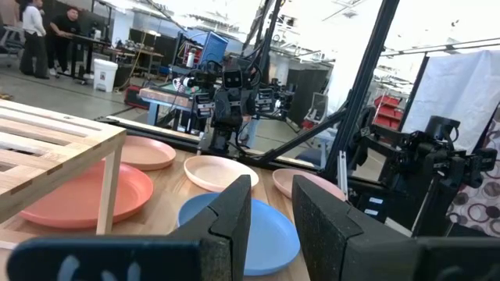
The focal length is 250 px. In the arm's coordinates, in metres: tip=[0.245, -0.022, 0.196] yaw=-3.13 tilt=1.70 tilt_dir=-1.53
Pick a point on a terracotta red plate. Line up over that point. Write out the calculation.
Terracotta red plate: pixel (66, 210)
Where the gripper would land: below the image
Error right in the image ≈ -0.248 m
Error up in the image ≈ 0.243 m
Image right, in the arm's axes = (cos(yaw), sin(yaw)) = (cos(-3.13), sin(-3.13)) = (-1.000, -0.012)
Image up, in the arm's axes = (-sin(yaw), cos(yaw)) = (0.012, -1.000)
Move = error right × image right + error up × image up = -0.248 × (-1.000, -0.012) + 0.243 × (0.012, -1.000) = (0.251, -0.240) m
New position = tip + move = (0.245, -0.022) + (0.251, -0.240) = (0.496, -0.262) m
Distance to move = √(0.251² + (-0.240)²) = 0.347 m
Lined up before the move (within 0.02 m)? 0.347 ≥ 0.02, so no
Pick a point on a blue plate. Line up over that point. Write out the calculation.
Blue plate: pixel (273, 248)
Where the gripper would land: below the image
Error right in the image ≈ 0.075 m
Error up in the image ≈ 0.260 m
Image right, in the arm's axes = (cos(yaw), sin(yaw)) = (cos(-3.13), sin(-3.13)) = (-1.000, -0.012)
Image up, in the arm's axes = (-sin(yaw), cos(yaw)) = (0.012, -1.000)
Move = error right × image right + error up × image up = 0.075 × (-1.000, -0.012) + 0.260 × (0.012, -1.000) = (-0.072, -0.261) m
New position = tip + move = (0.245, -0.022) + (-0.072, -0.261) = (0.173, -0.283) m
Distance to move = √((-0.072)² + (-0.261)²) = 0.271 m
Lined up before the move (within 0.02 m)? 0.271 ≥ 0.02, so no
